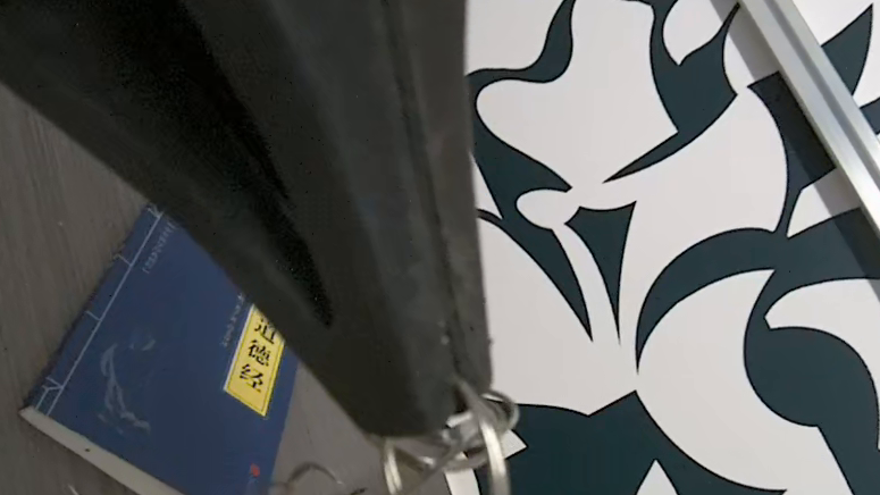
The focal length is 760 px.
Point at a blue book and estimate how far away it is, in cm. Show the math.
Position in the image: (160, 393)
Edges: (83, 312), (281, 433)
Size in the image = √((281 - 83)² + (433 - 312)²) = 232 px
Real size ≈ 12.8 cm
Depth = focal length · real size / size in the image = 760 · 12.8 / 232 = 41.9 cm
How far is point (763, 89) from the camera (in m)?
0.613
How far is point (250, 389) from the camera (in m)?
0.479
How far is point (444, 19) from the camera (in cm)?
7.7
